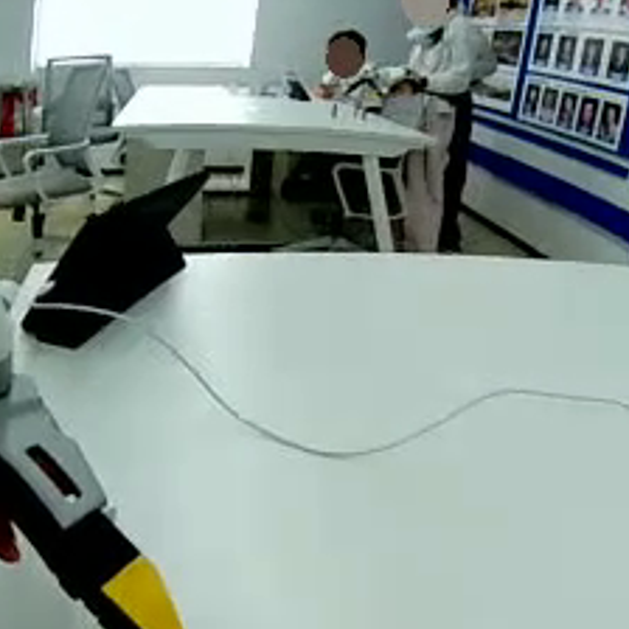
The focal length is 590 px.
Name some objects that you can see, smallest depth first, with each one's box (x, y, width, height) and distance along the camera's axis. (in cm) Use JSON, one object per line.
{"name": "white table", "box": [112, 84, 318, 169], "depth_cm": 184.0}
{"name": "blue white poster", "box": [517, 76, 112, 78], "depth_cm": 298.7}

